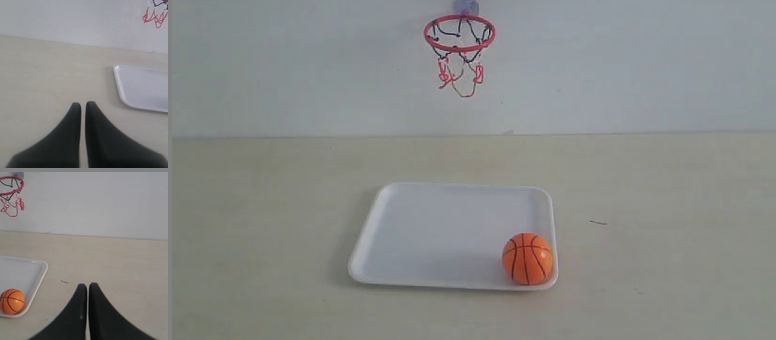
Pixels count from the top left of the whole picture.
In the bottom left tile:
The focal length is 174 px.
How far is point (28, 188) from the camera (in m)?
0.585
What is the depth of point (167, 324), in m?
0.418
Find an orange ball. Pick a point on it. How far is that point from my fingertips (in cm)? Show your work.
Where the fingertips would meet: pixel (87, 295), depth ≈ 12.0 cm
Orange ball: pixel (11, 301), depth ≈ 40.4 cm
Ahead = object depth − fingertip depth = 40.4 − 12.0 = 28.4 cm
Right of the fingertips ≈ -17.7 cm
Down from the fingertips ≈ 8.7 cm
Straight-line distance = √(ahead² + right² + down²) = √(28.4² + (-17.7)² + 8.7²) = 34.6 cm
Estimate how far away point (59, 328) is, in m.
0.068
